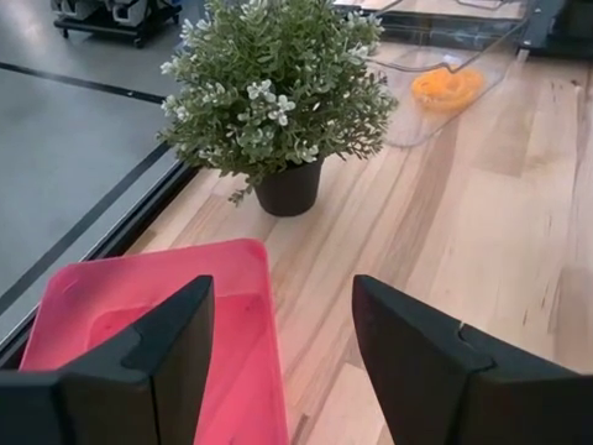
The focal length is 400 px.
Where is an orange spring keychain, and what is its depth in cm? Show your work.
Pixel: (445, 90)
Edges: (412, 89), (481, 89)
Span in pixels = 481 - 412 = 69 px
Actual span ~ 9.1 cm
Depth = focal length * actual span / span in pixels = 400 * 9.1 / 69 = 52.8 cm
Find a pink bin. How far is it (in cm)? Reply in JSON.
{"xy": [104, 291], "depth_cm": 37.5}
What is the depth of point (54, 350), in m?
0.340
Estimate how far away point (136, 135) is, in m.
2.158
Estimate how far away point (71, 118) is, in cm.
238.0
